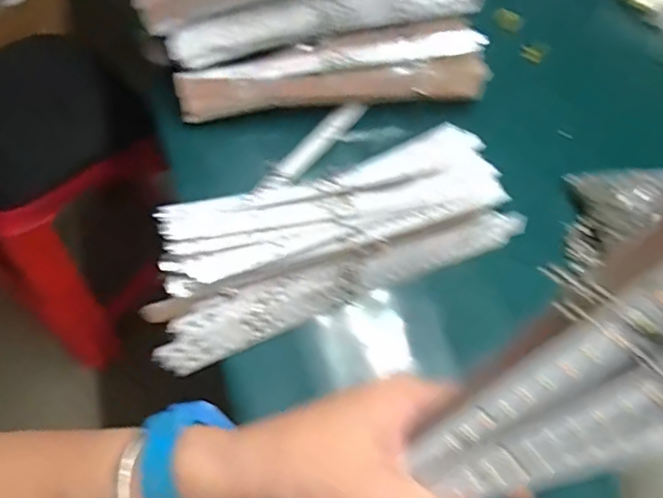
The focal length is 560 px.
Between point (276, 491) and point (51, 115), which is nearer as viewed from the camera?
point (276, 491)

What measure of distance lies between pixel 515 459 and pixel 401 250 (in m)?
0.26

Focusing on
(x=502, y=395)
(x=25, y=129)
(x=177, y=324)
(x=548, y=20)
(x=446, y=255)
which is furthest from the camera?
(x=25, y=129)

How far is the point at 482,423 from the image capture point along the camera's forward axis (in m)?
0.22

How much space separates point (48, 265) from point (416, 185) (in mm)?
762

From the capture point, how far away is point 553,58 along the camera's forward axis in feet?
2.09

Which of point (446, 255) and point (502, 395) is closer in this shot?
point (502, 395)

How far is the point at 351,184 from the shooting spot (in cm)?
48.1

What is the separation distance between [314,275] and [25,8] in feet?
4.50

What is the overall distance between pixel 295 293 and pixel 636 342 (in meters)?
0.28

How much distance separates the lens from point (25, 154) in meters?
0.79

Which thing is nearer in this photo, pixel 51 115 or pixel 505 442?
pixel 505 442

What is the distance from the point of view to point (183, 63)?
534 millimetres

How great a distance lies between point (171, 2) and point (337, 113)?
0.19 metres

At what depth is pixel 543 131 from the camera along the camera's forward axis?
0.66 m

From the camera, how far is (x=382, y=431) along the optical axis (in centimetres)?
24.5

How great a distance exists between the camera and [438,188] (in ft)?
1.65

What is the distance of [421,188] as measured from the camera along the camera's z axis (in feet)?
1.64

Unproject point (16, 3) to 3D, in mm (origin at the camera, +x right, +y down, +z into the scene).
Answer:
(-788, -614, 1395)

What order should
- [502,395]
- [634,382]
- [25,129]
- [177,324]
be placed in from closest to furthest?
[634,382] → [502,395] → [177,324] → [25,129]

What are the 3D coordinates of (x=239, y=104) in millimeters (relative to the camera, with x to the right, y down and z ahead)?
(-89, -140, 546)

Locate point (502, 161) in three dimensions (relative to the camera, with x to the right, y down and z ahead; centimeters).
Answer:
(20.4, -10.4, 68.2)

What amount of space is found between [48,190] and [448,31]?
24.70 inches
